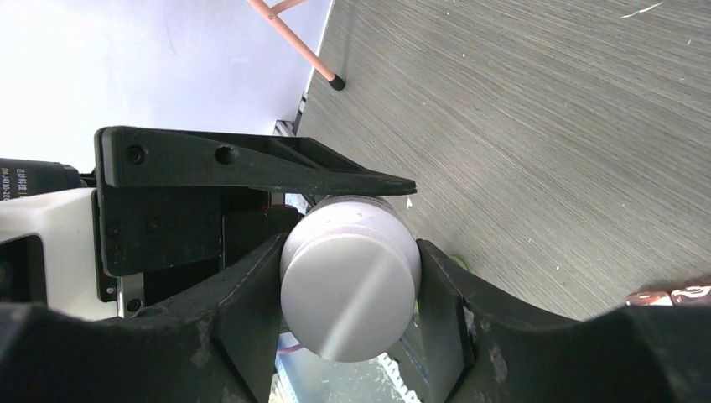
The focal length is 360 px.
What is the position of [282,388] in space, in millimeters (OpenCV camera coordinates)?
(-176, 433, 841)

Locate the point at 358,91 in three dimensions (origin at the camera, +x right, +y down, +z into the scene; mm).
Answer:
(1, -170, 551)

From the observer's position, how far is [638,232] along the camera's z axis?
0.918ft

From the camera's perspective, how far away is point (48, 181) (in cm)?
18.7

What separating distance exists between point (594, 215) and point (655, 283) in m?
0.07

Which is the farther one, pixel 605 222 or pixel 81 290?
pixel 605 222

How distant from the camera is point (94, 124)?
610 mm

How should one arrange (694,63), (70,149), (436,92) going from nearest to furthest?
(694,63)
(436,92)
(70,149)

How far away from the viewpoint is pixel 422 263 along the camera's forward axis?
0.416 ft

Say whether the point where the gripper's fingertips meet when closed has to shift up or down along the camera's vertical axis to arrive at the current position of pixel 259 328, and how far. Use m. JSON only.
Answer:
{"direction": "down", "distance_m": 0.019}

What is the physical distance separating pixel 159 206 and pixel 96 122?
1.942 ft

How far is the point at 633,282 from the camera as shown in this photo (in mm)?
285

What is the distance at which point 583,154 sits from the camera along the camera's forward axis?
0.31 meters

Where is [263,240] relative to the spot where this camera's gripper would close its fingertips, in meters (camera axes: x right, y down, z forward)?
(-0.048, 0.004, 0.048)

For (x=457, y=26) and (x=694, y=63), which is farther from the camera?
(x=457, y=26)

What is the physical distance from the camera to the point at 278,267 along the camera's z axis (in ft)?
0.42

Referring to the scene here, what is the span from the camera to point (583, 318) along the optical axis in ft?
1.05

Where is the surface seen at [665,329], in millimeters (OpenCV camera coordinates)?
(28, 12, 33)

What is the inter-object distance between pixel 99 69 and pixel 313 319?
2.130 feet

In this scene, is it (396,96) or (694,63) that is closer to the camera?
(694,63)

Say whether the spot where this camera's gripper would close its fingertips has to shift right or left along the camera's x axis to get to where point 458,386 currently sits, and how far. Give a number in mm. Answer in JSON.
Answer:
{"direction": "right", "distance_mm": 27}

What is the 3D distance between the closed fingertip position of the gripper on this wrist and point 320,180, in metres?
0.03

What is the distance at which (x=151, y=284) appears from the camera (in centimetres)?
16.5

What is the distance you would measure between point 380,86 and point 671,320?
1.667 ft

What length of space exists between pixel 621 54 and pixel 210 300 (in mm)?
340

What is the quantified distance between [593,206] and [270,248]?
29.1 centimetres

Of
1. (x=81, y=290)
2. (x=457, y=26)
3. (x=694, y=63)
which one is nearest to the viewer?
(x=81, y=290)
